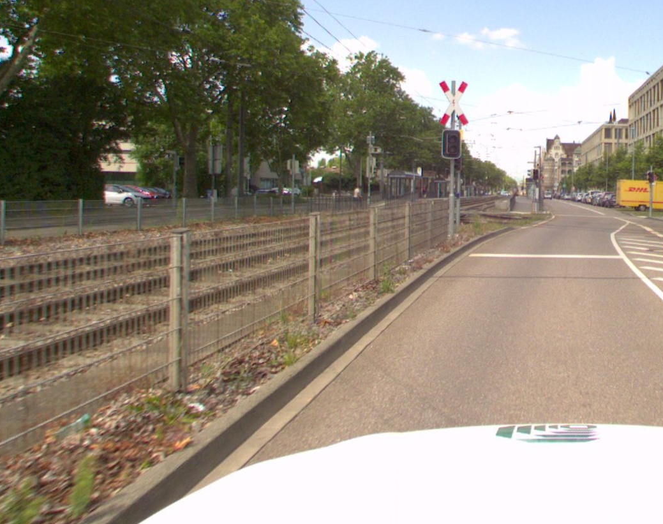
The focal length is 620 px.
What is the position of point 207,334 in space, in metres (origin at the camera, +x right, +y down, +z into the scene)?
(-0.78, 0.49, 4.99)

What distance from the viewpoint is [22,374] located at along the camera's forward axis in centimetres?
350

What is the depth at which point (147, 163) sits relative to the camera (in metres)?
70.4

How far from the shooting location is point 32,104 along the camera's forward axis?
3155 centimetres

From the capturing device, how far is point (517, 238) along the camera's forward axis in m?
18.3

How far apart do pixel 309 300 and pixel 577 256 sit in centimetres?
834

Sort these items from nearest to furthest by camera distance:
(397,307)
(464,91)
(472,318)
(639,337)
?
(639,337) → (472,318) → (397,307) → (464,91)

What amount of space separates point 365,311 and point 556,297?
2.79 meters

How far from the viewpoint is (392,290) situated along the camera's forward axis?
8644mm

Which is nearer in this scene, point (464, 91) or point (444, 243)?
point (444, 243)

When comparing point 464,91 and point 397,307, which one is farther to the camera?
point 464,91

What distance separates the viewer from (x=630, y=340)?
5.72 metres

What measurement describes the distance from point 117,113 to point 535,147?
85.0 ft

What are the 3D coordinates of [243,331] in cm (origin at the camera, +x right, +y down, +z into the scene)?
(-60, 53, 550)

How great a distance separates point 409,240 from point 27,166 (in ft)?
82.5

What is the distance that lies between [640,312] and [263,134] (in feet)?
175

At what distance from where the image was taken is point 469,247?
15384 millimetres

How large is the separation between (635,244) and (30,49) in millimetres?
26322

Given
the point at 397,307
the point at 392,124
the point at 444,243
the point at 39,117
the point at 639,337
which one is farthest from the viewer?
the point at 392,124

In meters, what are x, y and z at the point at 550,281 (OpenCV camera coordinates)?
(3.53, 0.39, 9.68)

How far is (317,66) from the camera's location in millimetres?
41954

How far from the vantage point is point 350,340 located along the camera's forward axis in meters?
6.31
